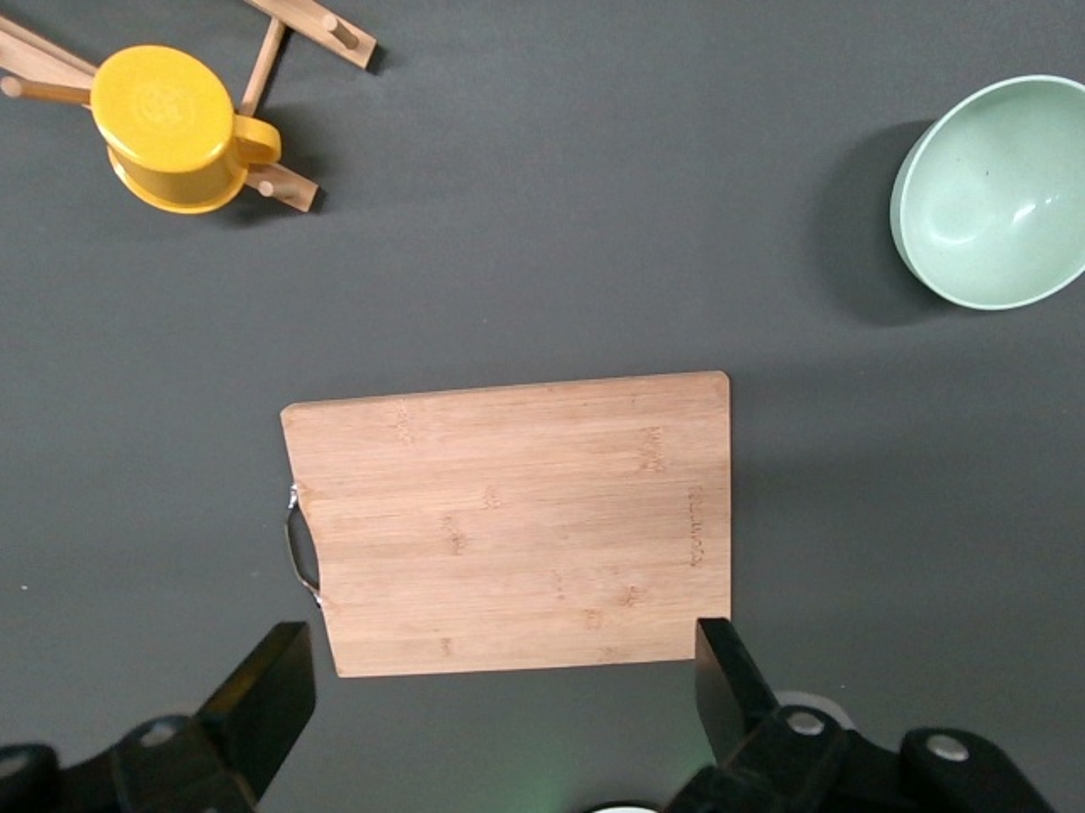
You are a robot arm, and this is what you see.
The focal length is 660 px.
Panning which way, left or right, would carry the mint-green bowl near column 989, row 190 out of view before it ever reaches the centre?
left
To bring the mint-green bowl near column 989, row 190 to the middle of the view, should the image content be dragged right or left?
left
